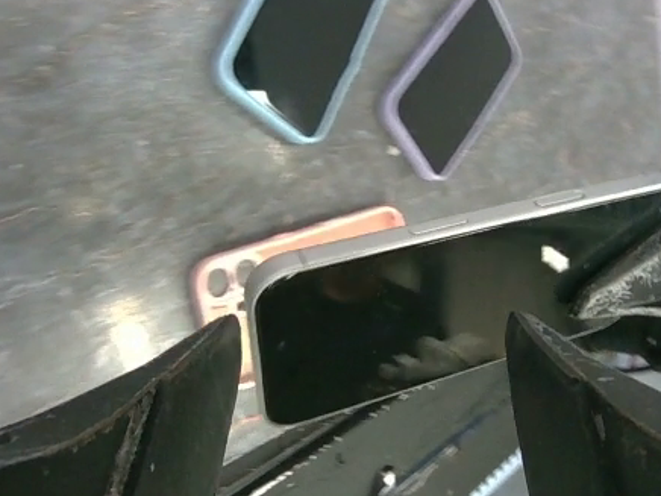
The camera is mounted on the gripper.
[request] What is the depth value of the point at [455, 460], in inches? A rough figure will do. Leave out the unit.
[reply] 18
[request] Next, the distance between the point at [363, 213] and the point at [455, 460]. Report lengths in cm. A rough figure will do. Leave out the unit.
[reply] 21
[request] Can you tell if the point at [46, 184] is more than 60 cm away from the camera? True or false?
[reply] false
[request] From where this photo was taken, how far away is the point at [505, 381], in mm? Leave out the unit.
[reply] 495
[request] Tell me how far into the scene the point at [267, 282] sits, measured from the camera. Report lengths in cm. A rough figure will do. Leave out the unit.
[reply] 16
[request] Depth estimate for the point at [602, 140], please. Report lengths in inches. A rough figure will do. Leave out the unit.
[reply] 23
